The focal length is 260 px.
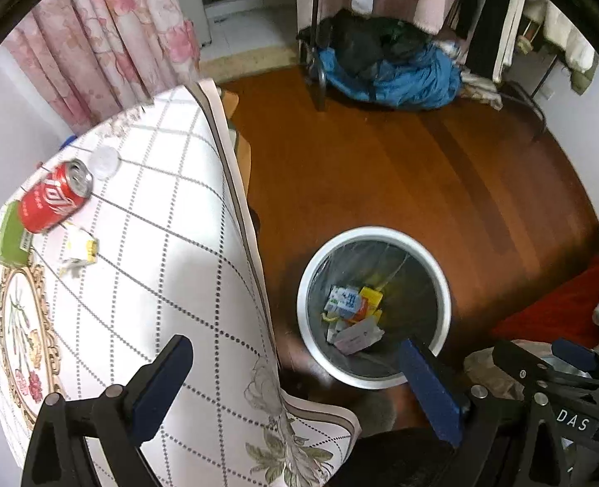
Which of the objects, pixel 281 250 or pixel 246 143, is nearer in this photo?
pixel 246 143

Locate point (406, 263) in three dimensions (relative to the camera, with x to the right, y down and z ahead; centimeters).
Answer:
(19.0, 3.3, 42.4)

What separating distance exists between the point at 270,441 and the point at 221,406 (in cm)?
4.9

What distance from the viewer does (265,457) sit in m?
0.151

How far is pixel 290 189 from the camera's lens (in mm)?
747

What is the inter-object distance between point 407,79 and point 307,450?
1.035 m

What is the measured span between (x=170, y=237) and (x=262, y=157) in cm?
63.7

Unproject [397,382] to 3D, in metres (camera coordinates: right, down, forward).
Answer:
(0.144, 0.198, 0.309)

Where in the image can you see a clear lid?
(104, 162)

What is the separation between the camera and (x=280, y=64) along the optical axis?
3.345 feet

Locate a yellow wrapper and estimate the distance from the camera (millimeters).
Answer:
[80, 251], 211 millimeters

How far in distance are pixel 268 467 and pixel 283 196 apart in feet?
2.208

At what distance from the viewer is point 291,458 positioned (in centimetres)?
16.3

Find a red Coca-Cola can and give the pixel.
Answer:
[55, 197]

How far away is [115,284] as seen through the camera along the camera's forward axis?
0.661ft

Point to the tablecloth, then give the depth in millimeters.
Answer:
[159, 251], 213 millimeters

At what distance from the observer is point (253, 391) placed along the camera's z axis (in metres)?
0.176

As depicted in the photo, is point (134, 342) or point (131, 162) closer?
point (134, 342)

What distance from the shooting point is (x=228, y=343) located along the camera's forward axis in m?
0.186

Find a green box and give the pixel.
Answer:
(12, 241)

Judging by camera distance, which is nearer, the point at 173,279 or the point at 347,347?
the point at 173,279

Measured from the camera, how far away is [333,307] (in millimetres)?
529
